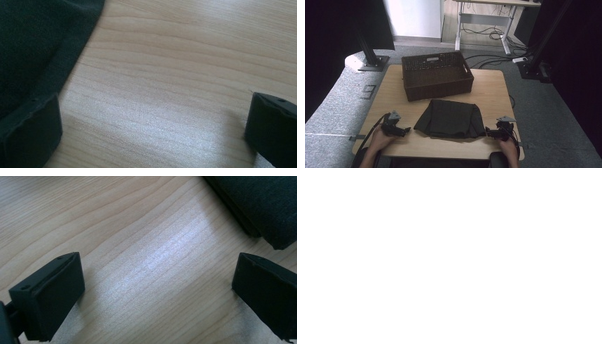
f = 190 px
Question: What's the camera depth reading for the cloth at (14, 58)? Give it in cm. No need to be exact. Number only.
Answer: 10

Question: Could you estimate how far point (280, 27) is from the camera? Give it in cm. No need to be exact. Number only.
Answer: 14

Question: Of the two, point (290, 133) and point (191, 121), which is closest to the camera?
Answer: point (290, 133)

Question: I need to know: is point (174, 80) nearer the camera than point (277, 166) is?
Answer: no

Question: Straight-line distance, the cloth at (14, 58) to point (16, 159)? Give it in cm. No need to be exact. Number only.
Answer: 6

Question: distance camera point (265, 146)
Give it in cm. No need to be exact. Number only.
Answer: 8

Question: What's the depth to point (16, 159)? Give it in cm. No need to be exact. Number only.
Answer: 5

